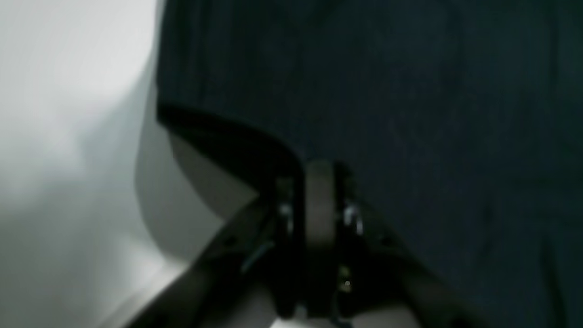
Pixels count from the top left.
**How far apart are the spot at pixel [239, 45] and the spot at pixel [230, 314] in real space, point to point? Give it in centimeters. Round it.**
About 14 cm

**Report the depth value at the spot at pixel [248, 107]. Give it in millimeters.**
About 176 mm

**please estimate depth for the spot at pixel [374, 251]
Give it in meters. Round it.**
About 0.08 m

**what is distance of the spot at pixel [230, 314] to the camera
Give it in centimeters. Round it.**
About 7 cm

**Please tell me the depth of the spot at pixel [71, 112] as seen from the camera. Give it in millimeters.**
About 173 mm

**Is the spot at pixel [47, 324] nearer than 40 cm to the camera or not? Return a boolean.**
True

